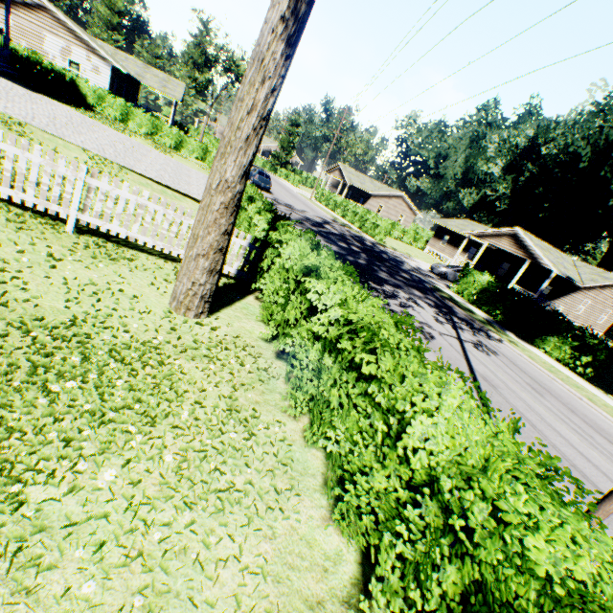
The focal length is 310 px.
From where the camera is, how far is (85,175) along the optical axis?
20.3 feet

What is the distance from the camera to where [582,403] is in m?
11.9

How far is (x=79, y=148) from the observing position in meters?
12.2

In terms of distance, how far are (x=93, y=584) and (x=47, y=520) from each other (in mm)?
675

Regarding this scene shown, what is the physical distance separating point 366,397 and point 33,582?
3.15 m

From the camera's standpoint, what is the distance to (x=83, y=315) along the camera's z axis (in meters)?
4.80

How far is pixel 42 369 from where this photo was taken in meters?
3.71

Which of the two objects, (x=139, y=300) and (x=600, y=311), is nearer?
(x=139, y=300)

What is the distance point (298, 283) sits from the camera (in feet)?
20.0

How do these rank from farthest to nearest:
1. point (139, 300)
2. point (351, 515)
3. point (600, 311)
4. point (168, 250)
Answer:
point (600, 311) → point (168, 250) → point (139, 300) → point (351, 515)

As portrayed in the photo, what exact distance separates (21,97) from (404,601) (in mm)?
23124

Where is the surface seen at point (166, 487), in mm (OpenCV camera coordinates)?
(-1474, 1896, 3219)

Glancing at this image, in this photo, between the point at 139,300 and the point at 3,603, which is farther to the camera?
the point at 139,300

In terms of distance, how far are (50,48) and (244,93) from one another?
34.3 meters

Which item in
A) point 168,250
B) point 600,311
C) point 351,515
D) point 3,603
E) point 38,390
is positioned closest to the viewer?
point 3,603

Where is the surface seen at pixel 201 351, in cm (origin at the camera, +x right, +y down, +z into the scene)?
(-179, 78, 524)

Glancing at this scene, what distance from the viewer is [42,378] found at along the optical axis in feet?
11.7

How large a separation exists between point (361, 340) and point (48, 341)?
13.5 feet

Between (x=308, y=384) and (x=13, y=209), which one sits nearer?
(x=308, y=384)

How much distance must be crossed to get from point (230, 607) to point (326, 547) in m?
1.14

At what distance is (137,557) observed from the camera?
2.63 m

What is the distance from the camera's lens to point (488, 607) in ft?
6.89

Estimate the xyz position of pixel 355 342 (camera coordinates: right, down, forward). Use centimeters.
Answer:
(65, 47, 402)
